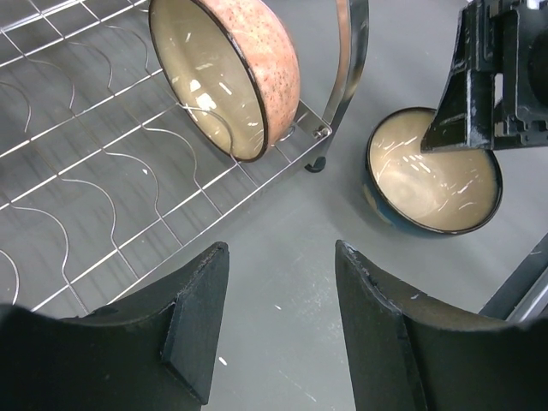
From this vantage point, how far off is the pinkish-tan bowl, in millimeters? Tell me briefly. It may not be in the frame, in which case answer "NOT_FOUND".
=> The estimated depth of the pinkish-tan bowl from the camera is 194 millimeters.
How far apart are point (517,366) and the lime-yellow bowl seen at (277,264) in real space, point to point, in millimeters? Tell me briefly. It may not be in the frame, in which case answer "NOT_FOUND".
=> NOT_FOUND
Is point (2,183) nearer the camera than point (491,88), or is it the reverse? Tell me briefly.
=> Of point (2,183) and point (491,88), the shallower in depth is point (491,88).
